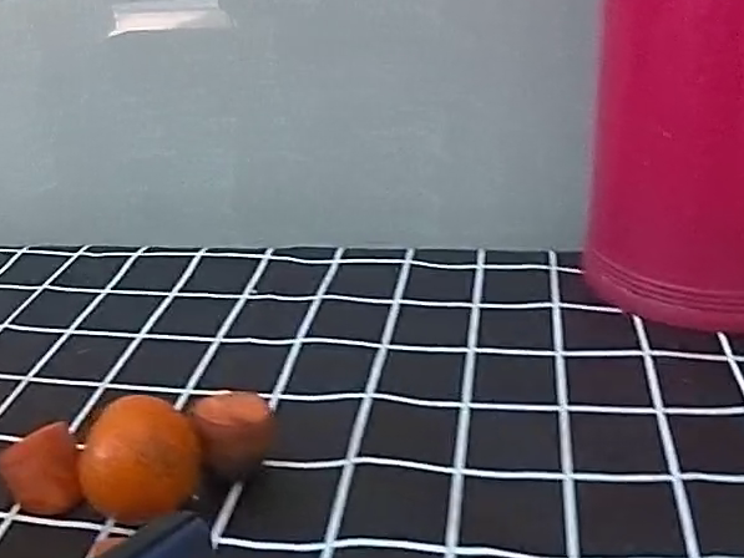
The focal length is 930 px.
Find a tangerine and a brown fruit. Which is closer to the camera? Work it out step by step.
Tangerine: pixel (142, 450), depth ≈ 26.0 cm
Brown fruit: pixel (232, 422), depth ≈ 29.3 cm
Comparison: 26.0 < 29.3
Closer: tangerine
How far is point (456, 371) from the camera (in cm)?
37.8
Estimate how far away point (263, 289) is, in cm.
44.5
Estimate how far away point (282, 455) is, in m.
0.32
